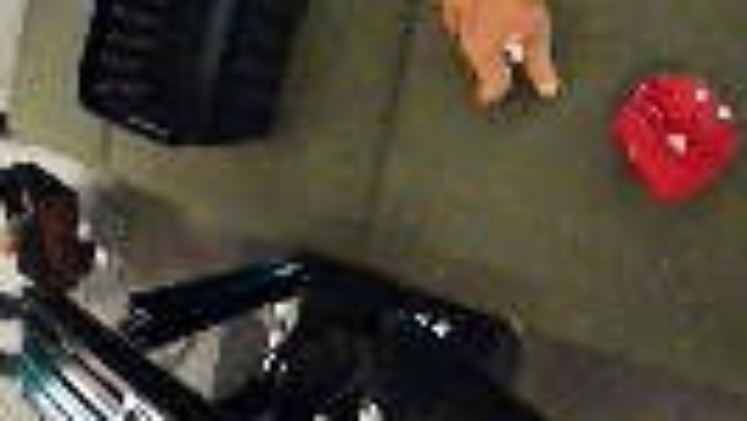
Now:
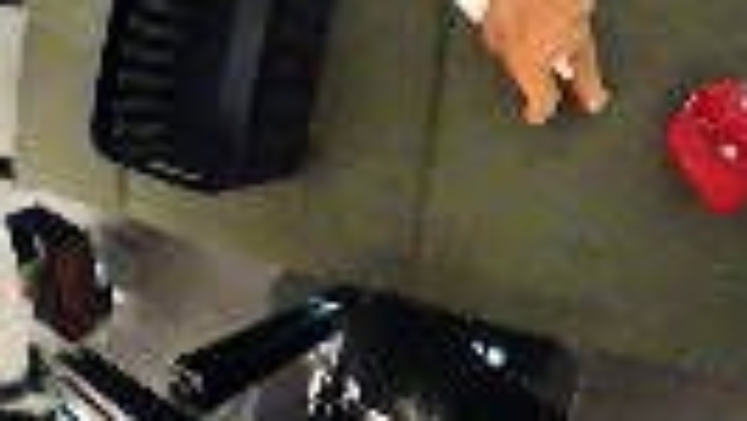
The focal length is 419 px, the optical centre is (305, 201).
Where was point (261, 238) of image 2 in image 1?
[227, 198]
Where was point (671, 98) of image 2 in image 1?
[624, 88]
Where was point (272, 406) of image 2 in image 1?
[233, 365]
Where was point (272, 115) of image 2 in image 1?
[241, 79]
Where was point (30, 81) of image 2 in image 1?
[28, 38]
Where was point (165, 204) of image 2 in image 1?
[143, 160]
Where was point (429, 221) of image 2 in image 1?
[385, 193]
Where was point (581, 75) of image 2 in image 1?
[533, 59]
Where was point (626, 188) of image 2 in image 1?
[575, 173]
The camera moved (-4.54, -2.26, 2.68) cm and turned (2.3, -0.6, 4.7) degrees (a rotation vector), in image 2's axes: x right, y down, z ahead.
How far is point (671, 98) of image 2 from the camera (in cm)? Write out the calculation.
Match in image 1: (624, 88)
Lens distortion: too large to triangulate
Depth ≈ 33.9 cm
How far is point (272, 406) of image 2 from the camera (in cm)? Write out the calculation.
Match in image 1: (233, 365)
Lens distortion: too large to triangulate
Depth ≈ 75.7 cm
